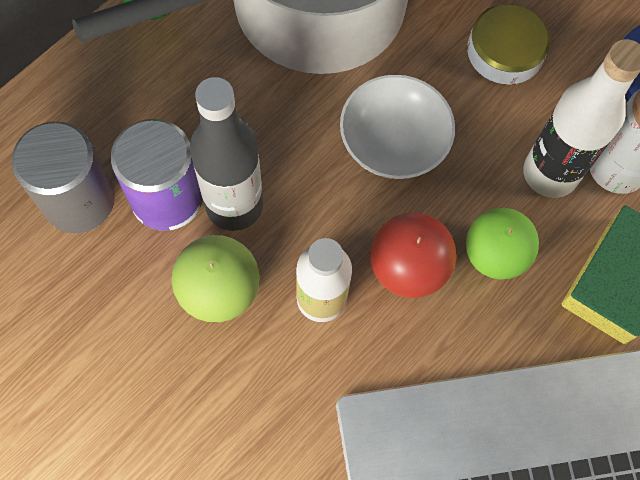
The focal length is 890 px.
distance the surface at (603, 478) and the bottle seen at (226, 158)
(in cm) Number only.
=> 45.2
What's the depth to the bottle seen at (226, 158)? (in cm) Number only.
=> 76.0
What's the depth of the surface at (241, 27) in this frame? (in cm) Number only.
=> 98.4
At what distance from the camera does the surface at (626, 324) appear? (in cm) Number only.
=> 84.2
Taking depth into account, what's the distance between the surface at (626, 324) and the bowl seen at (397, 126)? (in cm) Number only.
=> 30.7
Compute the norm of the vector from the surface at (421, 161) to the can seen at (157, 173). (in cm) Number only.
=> 28.2
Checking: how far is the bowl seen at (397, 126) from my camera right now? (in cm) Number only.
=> 94.6
